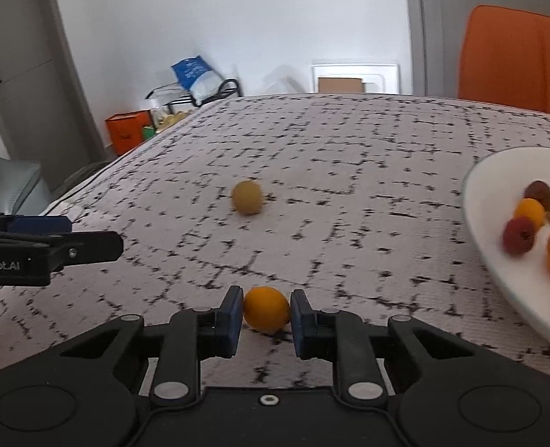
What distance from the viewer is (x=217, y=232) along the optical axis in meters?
0.25

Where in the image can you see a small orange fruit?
(267, 309)

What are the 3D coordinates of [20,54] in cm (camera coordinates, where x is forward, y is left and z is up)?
(163.3, 185.1, 122.3)

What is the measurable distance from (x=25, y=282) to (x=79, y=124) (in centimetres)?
274.3

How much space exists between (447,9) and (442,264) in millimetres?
1523

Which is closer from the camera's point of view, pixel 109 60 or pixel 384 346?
pixel 384 346

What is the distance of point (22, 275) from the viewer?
11.1cm

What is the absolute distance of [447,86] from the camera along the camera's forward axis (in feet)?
4.40

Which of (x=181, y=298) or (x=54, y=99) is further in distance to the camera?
(x=54, y=99)

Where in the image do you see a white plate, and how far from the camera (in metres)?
(481, 207), 0.175 metres

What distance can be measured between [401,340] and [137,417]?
63 mm

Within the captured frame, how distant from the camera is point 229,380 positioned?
15.0cm

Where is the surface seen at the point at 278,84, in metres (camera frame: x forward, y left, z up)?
(1.574, -0.020, 0.705)

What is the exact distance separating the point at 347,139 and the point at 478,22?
486 millimetres

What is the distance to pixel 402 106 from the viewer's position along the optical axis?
40.3 centimetres

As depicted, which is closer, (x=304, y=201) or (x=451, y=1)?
(x=304, y=201)

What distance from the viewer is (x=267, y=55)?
1.67 m

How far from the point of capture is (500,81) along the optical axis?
497 millimetres

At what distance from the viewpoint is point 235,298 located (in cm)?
11.5
